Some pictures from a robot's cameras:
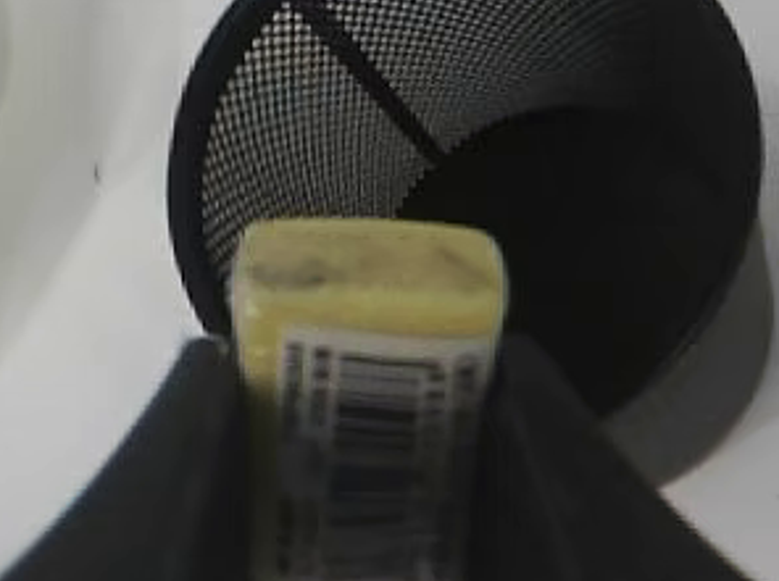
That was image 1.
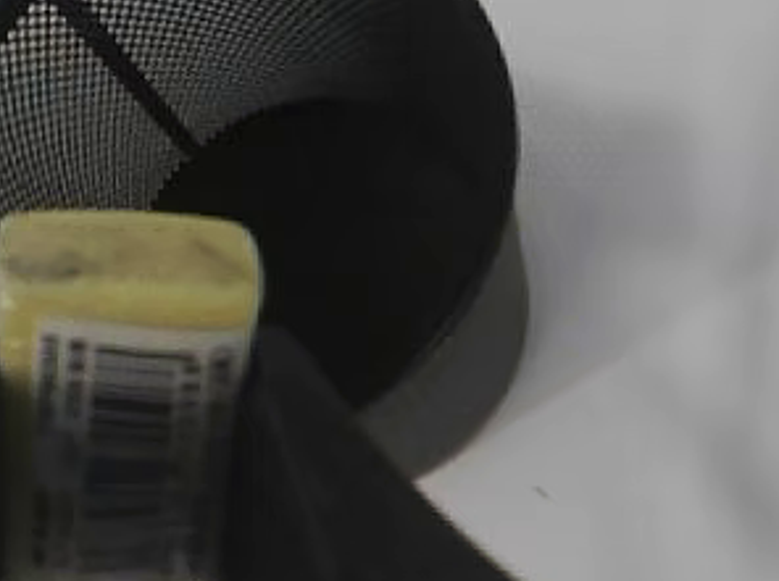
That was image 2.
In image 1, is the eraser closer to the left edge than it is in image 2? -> no
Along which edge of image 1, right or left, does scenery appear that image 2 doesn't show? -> left
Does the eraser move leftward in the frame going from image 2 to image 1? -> no
